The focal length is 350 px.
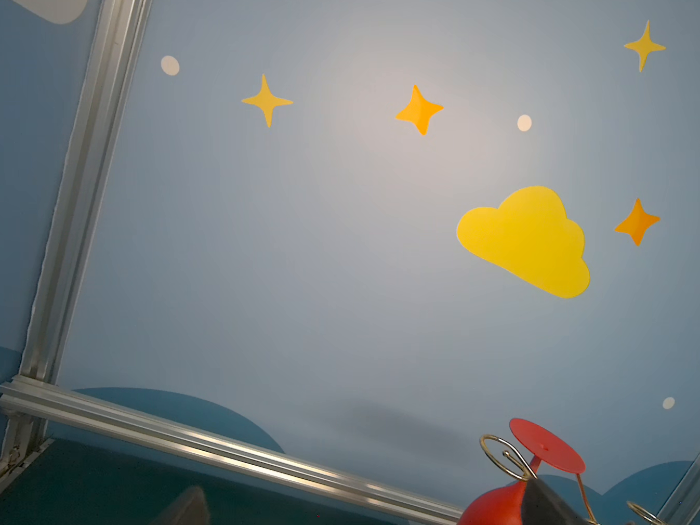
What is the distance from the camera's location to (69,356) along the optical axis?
1.629 feet

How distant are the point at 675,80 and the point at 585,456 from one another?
2.005ft

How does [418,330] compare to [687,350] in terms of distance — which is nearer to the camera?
[418,330]

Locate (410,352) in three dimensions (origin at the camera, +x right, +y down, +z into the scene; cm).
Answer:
(9.8, 13.9, 55.5)

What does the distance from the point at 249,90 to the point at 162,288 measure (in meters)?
0.271

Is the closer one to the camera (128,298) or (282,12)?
(282,12)

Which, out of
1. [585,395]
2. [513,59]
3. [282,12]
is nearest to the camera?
[282,12]

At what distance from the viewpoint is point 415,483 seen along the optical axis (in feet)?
2.002

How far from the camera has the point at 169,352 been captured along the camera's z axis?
0.512 m

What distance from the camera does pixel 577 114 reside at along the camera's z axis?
505 millimetres

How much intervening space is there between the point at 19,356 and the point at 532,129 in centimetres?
75.8

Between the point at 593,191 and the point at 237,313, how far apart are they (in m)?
0.564

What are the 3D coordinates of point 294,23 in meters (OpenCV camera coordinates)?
(-0.065, -0.267, 0.447)

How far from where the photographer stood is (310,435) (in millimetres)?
567

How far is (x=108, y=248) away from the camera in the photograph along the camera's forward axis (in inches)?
18.65

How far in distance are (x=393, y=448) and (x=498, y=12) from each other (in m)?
0.628

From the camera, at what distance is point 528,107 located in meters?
0.497

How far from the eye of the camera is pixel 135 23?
427 millimetres

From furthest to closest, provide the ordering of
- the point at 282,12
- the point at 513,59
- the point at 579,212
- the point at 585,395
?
the point at 585,395, the point at 579,212, the point at 513,59, the point at 282,12

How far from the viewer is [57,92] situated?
0.413 meters

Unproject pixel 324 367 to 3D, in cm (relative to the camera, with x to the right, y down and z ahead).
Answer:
(-4.0, 15.8, 54.4)

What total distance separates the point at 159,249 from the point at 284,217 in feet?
0.556

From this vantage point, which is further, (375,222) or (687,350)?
(687,350)
